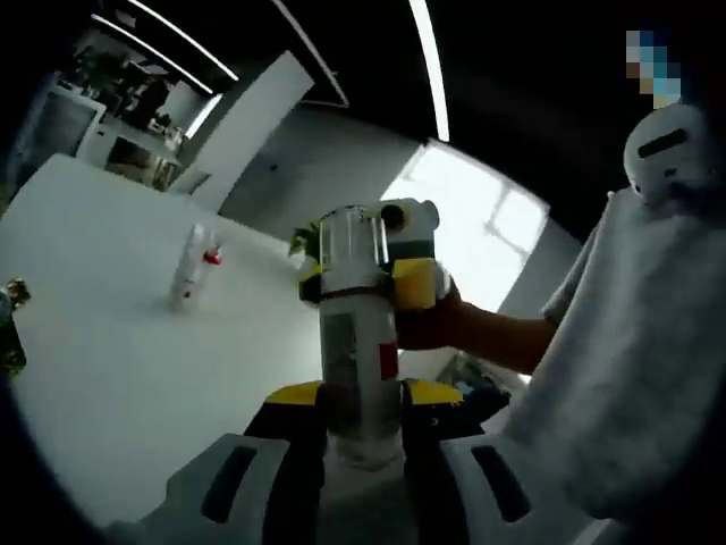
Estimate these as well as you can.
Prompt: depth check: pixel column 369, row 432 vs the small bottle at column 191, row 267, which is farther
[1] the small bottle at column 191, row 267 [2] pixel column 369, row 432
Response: 1

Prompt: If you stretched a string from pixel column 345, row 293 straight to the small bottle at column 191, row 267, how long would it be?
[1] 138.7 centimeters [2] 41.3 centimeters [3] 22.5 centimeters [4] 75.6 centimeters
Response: 2

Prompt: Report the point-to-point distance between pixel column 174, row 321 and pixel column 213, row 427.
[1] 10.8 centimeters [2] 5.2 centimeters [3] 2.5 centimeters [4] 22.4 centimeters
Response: 4

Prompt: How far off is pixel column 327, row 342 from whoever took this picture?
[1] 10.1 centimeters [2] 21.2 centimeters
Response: 1

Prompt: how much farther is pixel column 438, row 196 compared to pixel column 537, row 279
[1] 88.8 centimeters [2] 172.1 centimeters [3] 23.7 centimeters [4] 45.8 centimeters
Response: 4

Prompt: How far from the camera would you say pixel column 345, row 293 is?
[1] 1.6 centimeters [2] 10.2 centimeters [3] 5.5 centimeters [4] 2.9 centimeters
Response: 2

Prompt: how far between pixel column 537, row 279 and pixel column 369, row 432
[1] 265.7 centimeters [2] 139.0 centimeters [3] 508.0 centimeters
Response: 1

